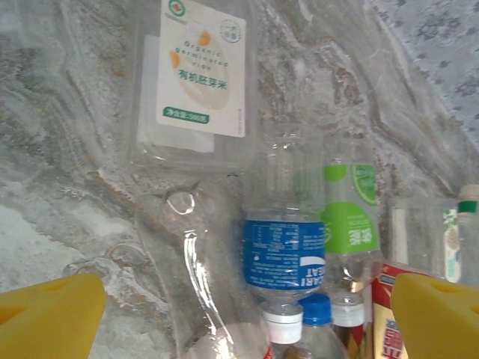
If the arm picks up the white label located at <200, 70> and sets it down on the green-labelled bottle located at <350, 217>, is its sideways motion in the image leftward?
(A) yes
(B) no

(B) no

Putting the white label located at <200, 70> into the spot the blue-labelled bottle located at <284, 254> currently occupies means moving it which way in the image, right or left?
(A) right
(B) left

(A) right

If you faced the camera, which of your ears, right or left, would be nearer to the green-labelled bottle located at <350, 217>?
(A) left
(B) right

(A) left

